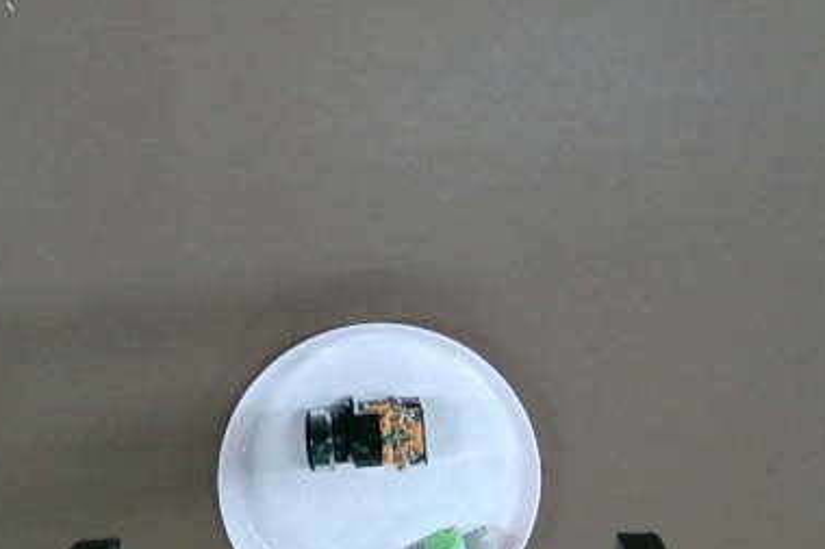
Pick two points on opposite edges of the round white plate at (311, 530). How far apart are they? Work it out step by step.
Physical size ≈ 18.5 cm
Edges: (218, 479), (539, 479)
Size in the image = 539 - 218 = 321 px
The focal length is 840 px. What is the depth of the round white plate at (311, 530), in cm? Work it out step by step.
Distance = focal length * physical size / size in the image = 840 * 18.5 / 321 = 48.4 cm
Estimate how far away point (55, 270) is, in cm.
47.9
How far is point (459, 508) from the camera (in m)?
0.50
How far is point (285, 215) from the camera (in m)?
0.48
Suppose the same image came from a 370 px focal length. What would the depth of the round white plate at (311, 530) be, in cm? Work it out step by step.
Distance = focal length * physical size / size in the image = 370 * 18.5 / 321 = 21.3 cm
